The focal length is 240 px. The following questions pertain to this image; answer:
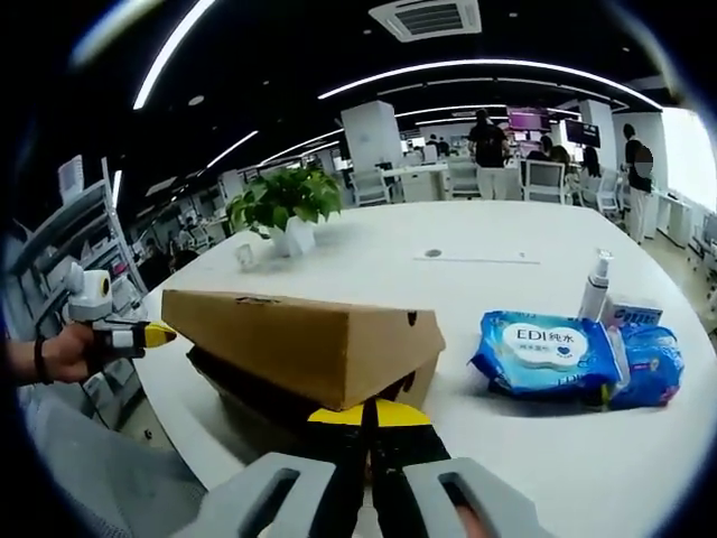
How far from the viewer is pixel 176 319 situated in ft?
0.579

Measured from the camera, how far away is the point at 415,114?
16.472ft

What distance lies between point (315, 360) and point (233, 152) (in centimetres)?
681.7

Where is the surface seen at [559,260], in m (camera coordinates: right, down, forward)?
(0.419, -0.059, 0.396)

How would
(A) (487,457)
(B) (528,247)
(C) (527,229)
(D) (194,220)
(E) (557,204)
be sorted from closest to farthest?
(A) (487,457) → (B) (528,247) → (C) (527,229) → (E) (557,204) → (D) (194,220)

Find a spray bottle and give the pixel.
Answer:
(595, 289)

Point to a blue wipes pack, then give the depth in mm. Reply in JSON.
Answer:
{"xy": [546, 351], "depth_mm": 193}

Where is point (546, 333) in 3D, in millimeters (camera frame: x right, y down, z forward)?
(206, 54, 217)

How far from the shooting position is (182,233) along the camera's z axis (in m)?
4.234

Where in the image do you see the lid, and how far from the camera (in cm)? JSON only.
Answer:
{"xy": [291, 342], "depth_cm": 9.6}

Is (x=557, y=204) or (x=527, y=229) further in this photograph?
(x=557, y=204)

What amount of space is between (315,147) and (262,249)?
18.342ft

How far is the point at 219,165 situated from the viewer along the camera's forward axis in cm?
475.7

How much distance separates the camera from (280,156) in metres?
5.301

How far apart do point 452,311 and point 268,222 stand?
0.568 meters

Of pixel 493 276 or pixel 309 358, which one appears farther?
pixel 493 276

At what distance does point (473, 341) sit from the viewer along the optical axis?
29.1 centimetres

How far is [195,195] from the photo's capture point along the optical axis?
455.6cm

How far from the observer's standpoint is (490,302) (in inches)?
13.71

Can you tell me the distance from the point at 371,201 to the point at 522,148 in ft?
7.691
